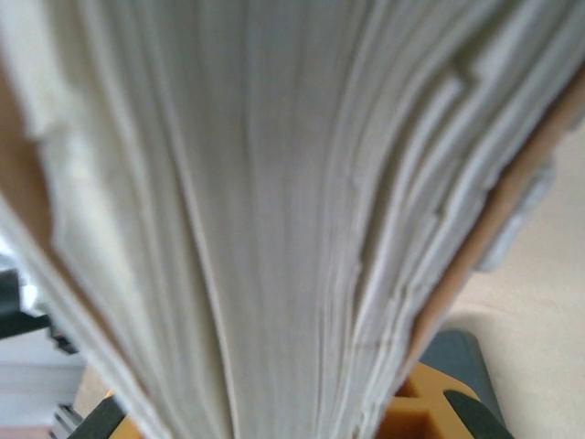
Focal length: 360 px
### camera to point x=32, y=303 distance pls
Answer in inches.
11.5 in.

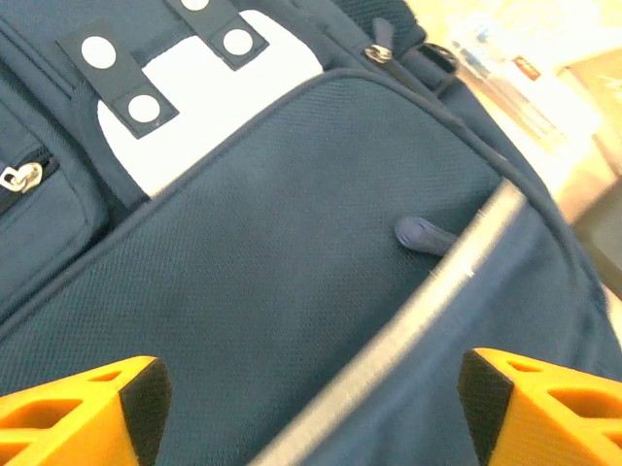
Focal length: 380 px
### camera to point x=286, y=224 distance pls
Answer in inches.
6.5 in.

